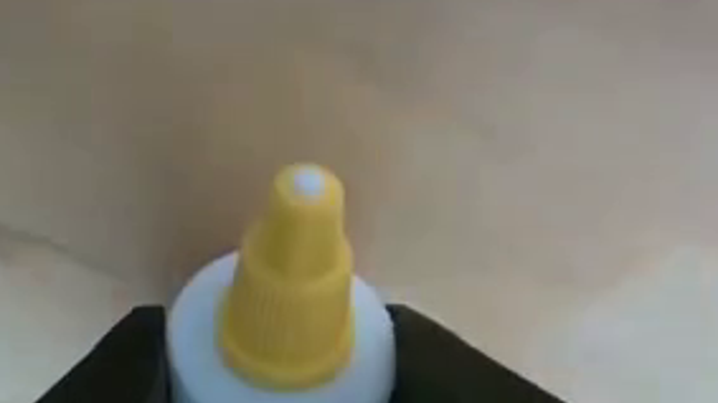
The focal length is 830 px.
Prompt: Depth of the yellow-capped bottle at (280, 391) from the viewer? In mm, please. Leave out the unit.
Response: 93

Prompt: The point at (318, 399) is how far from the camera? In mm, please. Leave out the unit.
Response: 94

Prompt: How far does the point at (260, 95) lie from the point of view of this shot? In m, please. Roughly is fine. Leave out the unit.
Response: 0.10

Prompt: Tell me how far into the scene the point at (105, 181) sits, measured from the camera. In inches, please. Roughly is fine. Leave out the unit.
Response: 4

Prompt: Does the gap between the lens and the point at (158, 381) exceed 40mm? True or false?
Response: true

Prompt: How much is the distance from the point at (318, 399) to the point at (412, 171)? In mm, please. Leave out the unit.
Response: 32

